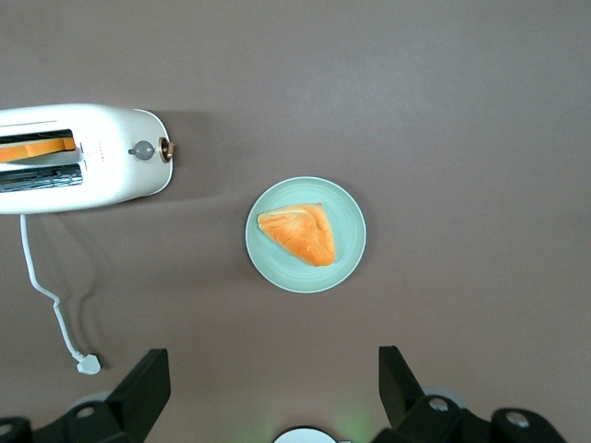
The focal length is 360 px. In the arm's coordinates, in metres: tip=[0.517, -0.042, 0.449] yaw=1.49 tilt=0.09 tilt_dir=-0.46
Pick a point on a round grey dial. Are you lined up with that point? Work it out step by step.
Round grey dial: pixel (140, 150)
Spot straight below the gripper: (303, 197)
Error right in the image ≈ -0.199 m
Error up in the image ≈ 0.083 m
Image right, in the arm's axes = (cos(yaw), sin(yaw)) = (cos(1.49), sin(1.49)) = (0.081, 0.997)
Image up, in the arm's axes = (-sin(yaw), cos(yaw)) = (-0.997, 0.081)
Move = error right × image right + error up × image up = -0.199 × (0.081, 0.997) + 0.083 × (-0.997, 0.081) = (-0.099, -0.192) m
Target = tip + move = (0.517, -0.042) + (-0.099, -0.192) = (0.418, -0.234) m
Distance to move = √((-0.099)² + (-0.192)²) = 0.216 m
Lined up (within 0.02 m)? 0.216 ≥ 0.02, so no
